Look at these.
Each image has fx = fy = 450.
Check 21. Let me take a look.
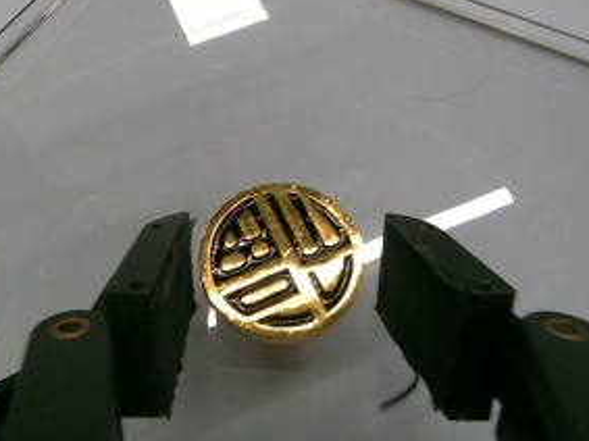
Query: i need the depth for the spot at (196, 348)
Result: 11.5 cm
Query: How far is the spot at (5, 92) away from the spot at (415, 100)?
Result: 14.0 cm
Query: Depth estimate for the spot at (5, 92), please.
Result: 14.5 cm
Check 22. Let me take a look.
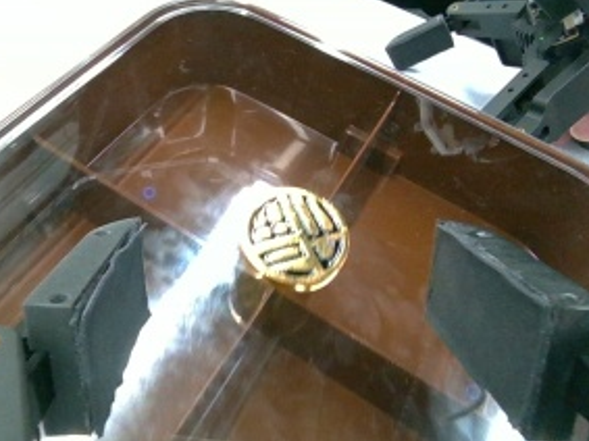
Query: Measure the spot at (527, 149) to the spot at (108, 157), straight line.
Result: 21.0 cm
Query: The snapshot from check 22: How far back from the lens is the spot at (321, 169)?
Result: 26.5 cm
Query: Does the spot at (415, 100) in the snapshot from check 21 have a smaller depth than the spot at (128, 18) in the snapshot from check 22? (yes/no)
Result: yes
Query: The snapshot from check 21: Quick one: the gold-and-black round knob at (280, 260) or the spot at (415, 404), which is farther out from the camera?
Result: the spot at (415, 404)
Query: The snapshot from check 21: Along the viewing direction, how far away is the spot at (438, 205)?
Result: 14.0 cm
